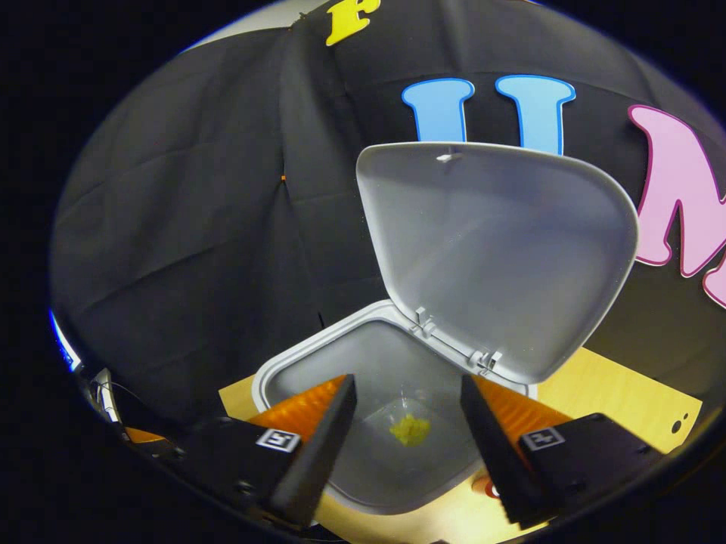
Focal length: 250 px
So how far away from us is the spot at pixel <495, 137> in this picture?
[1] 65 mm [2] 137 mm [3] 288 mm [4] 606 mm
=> [3] 288 mm
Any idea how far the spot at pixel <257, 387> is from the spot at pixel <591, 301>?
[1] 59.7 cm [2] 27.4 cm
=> [2] 27.4 cm
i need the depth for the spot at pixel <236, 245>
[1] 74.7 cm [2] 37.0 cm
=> [1] 74.7 cm
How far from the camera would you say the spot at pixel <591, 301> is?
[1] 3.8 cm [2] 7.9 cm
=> [2] 7.9 cm
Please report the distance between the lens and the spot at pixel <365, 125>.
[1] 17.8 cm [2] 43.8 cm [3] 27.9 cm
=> [2] 43.8 cm
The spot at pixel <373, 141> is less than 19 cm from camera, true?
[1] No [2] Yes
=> [1] No
